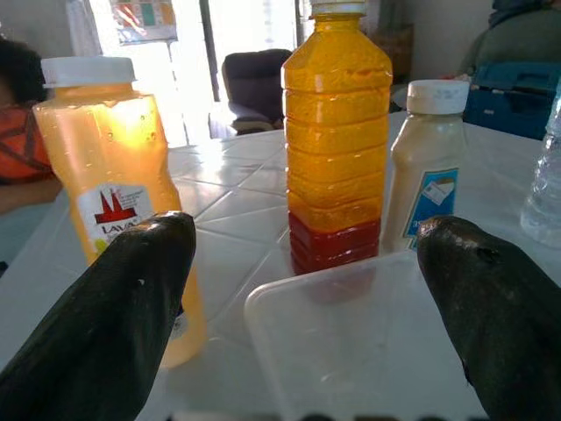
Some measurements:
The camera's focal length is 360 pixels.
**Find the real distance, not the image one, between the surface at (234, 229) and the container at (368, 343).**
~19.7 cm

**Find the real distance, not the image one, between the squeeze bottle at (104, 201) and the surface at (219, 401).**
~12.2 cm

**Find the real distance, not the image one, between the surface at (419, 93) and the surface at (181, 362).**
~23.7 cm

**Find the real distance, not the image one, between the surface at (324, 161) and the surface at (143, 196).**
~10.7 cm

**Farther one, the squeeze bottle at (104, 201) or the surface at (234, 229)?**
The surface at (234, 229), by depth.

